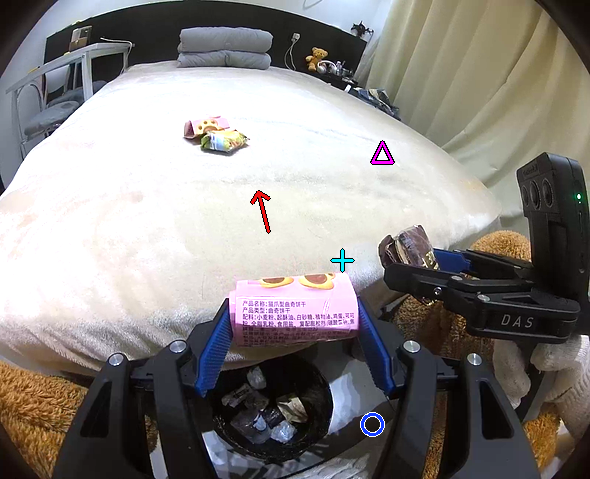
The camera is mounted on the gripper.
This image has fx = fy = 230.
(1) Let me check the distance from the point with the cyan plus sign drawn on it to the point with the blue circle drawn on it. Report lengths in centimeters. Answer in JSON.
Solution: {"answer_cm": 57.6}
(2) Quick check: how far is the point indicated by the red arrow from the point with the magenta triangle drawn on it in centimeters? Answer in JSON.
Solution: {"answer_cm": 34.6}
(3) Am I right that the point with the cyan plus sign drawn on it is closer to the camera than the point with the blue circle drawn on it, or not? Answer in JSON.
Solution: {"answer": true}
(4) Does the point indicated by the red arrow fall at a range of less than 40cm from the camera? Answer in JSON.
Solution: {"answer": true}
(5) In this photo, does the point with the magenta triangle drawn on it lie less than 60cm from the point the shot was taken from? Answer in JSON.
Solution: {"answer": true}
